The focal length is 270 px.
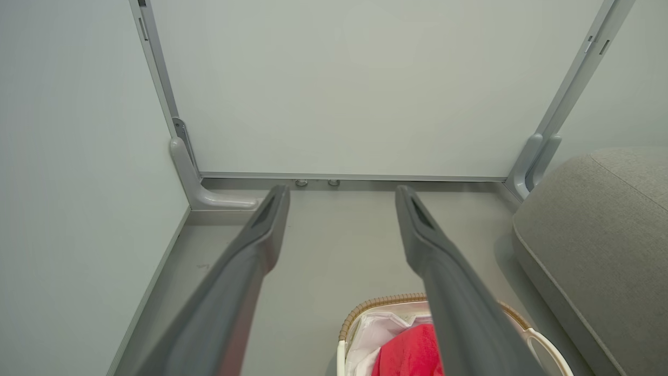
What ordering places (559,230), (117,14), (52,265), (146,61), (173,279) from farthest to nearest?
(173,279)
(559,230)
(146,61)
(117,14)
(52,265)

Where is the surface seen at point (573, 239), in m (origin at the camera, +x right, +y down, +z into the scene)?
(0.429, 0.093, 0.456)

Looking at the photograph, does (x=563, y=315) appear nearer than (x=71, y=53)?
No

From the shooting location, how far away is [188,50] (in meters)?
0.53

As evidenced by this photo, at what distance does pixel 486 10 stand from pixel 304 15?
38.4cm

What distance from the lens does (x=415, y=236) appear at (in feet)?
0.28

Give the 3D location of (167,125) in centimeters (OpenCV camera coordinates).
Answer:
(-32.3, -12.2, 49.8)

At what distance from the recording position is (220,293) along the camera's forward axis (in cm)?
6.5

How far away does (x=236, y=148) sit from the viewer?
2.238ft

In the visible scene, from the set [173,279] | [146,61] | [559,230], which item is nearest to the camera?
[146,61]

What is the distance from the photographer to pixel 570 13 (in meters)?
0.54

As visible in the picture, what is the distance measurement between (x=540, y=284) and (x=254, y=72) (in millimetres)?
760

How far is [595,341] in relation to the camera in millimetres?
416

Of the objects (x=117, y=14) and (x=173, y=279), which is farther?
(x=173, y=279)

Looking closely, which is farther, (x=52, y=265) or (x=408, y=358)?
(x=408, y=358)

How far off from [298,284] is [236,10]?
57.5 centimetres

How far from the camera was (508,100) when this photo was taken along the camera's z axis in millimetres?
664

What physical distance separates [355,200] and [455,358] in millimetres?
743

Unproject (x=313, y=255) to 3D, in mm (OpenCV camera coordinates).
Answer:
(-48, 163, 639)

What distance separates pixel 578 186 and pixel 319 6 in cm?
59.2

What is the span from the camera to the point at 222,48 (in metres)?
0.53

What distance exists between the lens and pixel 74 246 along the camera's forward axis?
29.8cm

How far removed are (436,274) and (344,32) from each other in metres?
0.58
